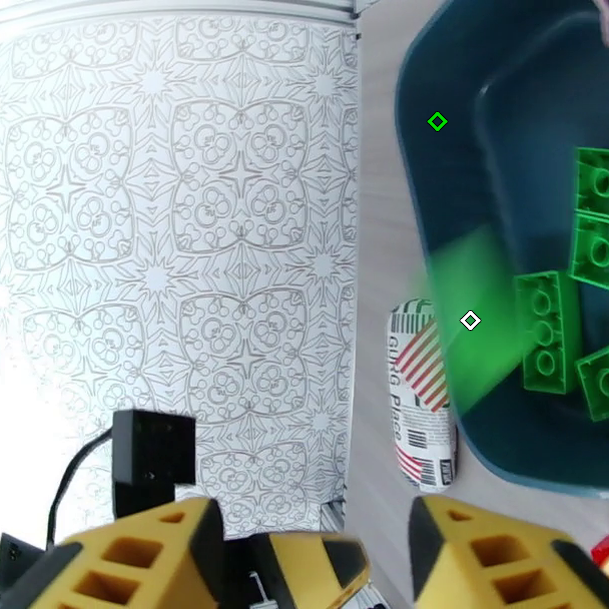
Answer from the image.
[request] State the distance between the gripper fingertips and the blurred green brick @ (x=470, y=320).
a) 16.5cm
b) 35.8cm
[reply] a
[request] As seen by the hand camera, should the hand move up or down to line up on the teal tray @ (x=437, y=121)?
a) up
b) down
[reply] a
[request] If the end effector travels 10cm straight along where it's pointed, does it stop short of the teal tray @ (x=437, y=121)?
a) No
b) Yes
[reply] b
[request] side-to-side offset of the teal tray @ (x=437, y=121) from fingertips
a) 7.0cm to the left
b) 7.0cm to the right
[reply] b
